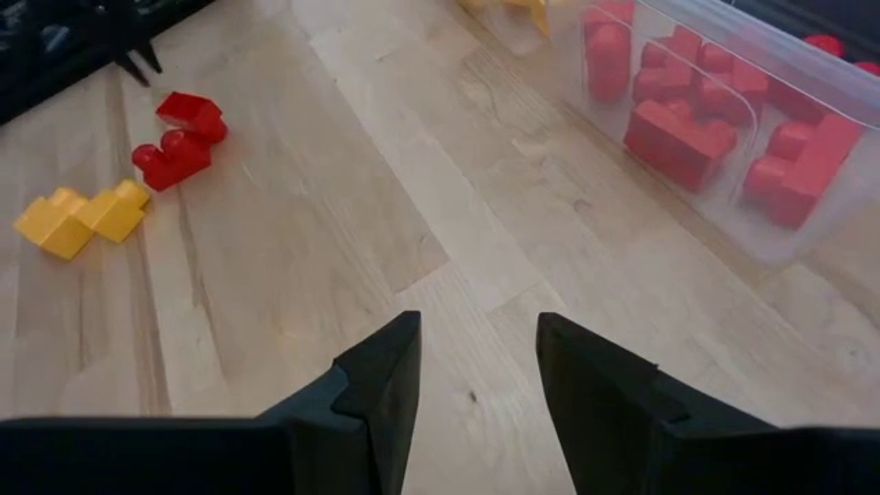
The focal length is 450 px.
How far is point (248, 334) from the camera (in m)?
0.343
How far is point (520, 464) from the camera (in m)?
0.253
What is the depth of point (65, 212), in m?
0.425
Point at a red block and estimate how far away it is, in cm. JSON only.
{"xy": [190, 112], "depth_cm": 44.5}
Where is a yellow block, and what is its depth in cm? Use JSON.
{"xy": [47, 224], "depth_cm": 42.5}
